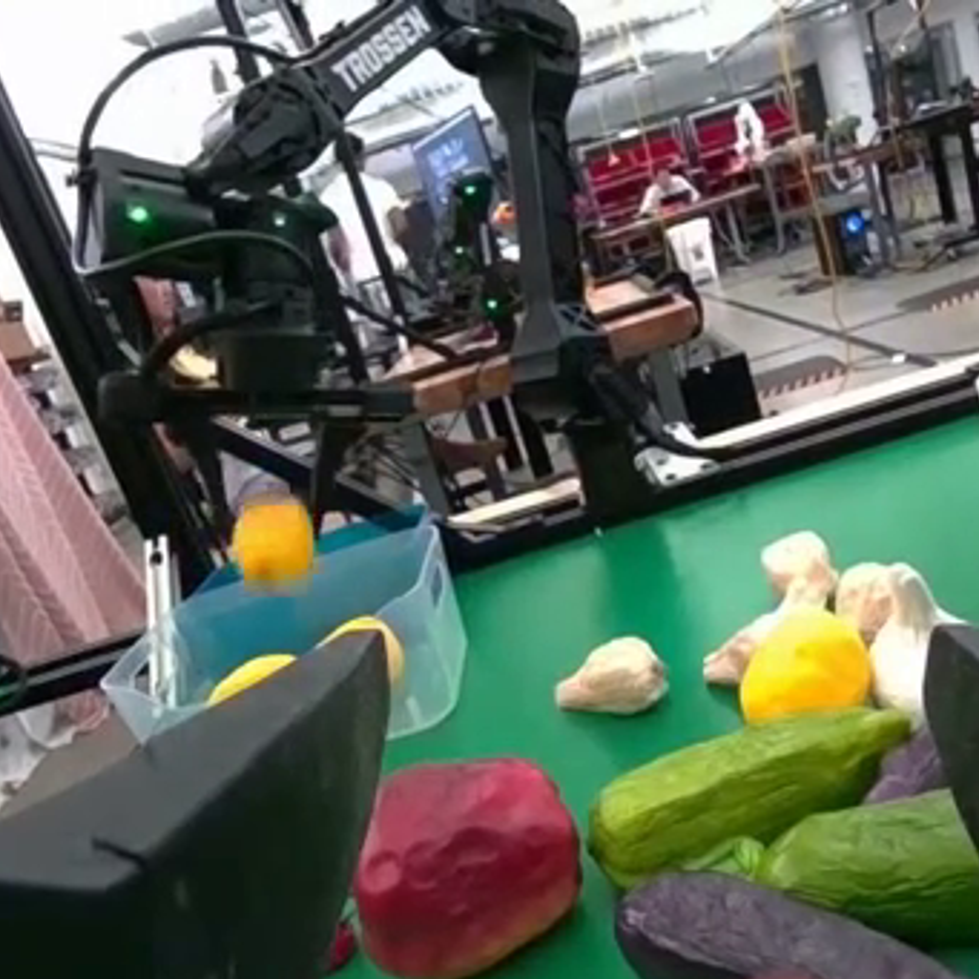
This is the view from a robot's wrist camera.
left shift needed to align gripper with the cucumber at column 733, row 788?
nope
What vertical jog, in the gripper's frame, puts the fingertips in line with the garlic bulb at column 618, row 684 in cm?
Target offset 20.3 cm down.
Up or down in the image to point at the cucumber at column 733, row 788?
It's down.
